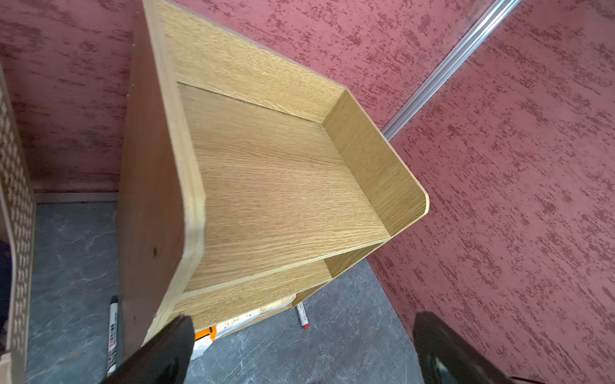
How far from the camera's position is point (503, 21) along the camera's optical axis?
600mm

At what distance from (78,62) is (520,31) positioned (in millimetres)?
900

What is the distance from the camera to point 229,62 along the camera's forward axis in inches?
11.90

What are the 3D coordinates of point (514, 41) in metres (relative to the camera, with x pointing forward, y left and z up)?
(0.585, -0.515, 0.349)

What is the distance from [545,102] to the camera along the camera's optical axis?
0.548 meters

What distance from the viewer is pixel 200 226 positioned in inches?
4.62

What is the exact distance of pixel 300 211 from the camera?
0.280 m

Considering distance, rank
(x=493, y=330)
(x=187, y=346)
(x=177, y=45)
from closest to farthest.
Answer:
(x=187, y=346)
(x=177, y=45)
(x=493, y=330)

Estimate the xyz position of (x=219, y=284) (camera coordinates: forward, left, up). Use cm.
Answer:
(17.9, 6.9, -6.8)

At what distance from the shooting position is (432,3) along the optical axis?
49.9 centimetres

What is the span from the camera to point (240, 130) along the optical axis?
30.8 centimetres

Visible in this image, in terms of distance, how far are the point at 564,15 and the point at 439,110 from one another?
28.7 cm

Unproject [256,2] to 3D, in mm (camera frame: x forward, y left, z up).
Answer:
(350, 77, 267)

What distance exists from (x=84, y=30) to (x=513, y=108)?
2.797 feet

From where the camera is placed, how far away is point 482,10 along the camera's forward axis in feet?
1.939

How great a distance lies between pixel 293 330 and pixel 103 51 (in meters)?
0.573

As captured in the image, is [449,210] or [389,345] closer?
[389,345]

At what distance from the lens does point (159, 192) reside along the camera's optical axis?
0.156 metres

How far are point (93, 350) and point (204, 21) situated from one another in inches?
17.88

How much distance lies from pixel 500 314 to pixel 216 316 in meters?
0.712

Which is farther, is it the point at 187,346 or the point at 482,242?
the point at 482,242

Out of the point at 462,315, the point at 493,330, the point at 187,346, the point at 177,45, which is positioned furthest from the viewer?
the point at 462,315

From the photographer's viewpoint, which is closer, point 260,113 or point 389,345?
point 260,113
